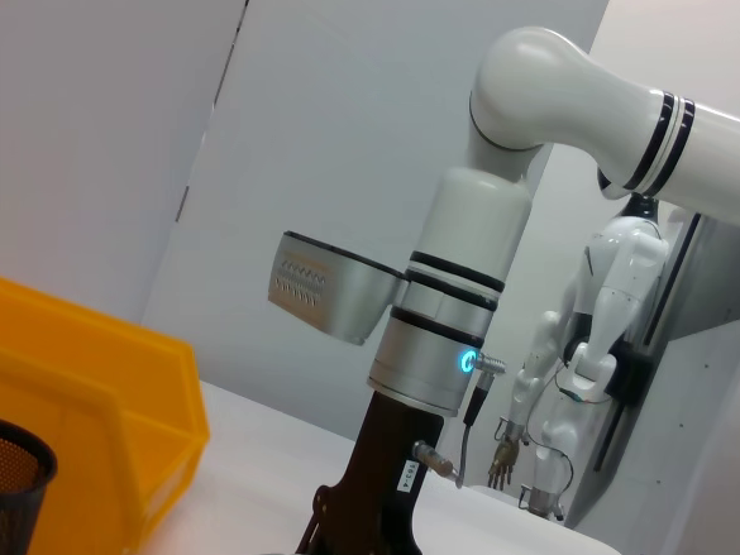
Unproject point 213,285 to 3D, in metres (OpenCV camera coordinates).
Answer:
(-0.190, 0.009, 0.936)

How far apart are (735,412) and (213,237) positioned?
219.3cm

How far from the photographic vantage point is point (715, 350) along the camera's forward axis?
2019 mm

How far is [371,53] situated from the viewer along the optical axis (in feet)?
2.947

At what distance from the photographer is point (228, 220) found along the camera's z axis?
3.028ft

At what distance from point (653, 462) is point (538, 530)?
4.722 ft

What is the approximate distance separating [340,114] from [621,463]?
5.027ft

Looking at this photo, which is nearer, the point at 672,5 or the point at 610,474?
the point at 610,474

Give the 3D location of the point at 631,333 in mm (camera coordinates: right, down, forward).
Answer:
(690, 147, 2039)

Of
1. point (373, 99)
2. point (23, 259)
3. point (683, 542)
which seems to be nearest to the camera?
point (23, 259)

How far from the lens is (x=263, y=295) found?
0.939 metres

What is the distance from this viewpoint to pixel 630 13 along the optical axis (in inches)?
107.07

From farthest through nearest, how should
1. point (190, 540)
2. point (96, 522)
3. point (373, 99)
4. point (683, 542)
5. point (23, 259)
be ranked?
point (683, 542)
point (373, 99)
point (23, 259)
point (190, 540)
point (96, 522)

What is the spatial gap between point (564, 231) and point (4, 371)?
2386mm

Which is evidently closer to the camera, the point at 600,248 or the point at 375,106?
the point at 375,106

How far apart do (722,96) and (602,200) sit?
2.013 ft

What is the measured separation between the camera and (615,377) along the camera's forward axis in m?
2.039

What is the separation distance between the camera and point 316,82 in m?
0.899

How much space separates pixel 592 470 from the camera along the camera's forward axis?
207.5 centimetres

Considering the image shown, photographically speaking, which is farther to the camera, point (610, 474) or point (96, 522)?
point (610, 474)

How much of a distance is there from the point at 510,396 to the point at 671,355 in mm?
696

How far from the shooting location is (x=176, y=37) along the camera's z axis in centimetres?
75.4

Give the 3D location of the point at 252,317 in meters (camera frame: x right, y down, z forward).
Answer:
(-0.144, 0.050, 0.944)
